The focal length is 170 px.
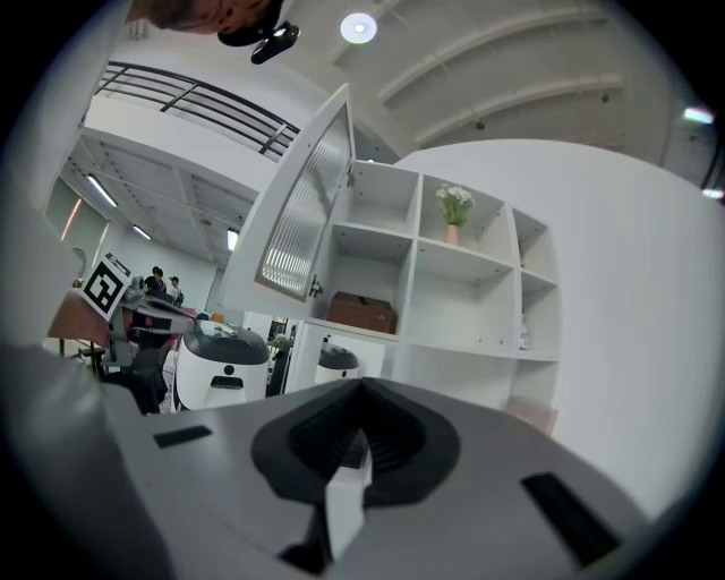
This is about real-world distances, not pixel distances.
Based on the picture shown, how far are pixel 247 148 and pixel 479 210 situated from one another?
7.263 feet

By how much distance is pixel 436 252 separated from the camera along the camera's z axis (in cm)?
55.8

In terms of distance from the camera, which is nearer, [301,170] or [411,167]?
[301,170]

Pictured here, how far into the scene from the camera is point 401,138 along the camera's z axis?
11.078ft

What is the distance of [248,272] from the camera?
0.212 metres

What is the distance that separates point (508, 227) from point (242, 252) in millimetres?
869

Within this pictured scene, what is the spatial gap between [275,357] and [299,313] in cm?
122.4

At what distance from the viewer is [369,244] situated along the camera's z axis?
60.8 cm

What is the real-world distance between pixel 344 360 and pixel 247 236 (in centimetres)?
123.8

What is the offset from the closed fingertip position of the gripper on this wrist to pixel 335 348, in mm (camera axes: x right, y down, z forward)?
(-223, 423, 1285)

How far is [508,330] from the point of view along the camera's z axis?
498 millimetres

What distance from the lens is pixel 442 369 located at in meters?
0.755

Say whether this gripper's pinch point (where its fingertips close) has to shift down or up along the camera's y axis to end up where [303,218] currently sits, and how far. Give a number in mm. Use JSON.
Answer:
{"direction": "up", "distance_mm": 211}

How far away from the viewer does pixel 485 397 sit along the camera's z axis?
72.0 cm

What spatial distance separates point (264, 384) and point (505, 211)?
152.2 centimetres

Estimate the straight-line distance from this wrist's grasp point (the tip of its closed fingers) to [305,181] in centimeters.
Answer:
36.0

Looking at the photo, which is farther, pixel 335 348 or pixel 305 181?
pixel 335 348

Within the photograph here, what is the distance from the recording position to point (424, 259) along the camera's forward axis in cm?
63.8

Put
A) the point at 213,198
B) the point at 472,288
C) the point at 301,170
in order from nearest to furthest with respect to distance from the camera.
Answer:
1. the point at 301,170
2. the point at 472,288
3. the point at 213,198

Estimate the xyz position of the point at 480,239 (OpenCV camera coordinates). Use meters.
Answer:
(0.598, -0.266, 0.749)

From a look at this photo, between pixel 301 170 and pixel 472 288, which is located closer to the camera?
pixel 301 170

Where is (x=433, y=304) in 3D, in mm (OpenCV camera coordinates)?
(306, 53, 712)

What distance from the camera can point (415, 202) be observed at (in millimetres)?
580

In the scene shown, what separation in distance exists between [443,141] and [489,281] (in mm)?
5305

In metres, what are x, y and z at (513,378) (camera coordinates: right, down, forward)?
(0.821, 0.475, 0.692)

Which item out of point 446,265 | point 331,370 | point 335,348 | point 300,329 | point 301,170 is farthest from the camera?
point 335,348

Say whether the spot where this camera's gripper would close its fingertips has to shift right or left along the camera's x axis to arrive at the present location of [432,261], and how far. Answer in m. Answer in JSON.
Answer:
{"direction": "right", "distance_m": 0.275}
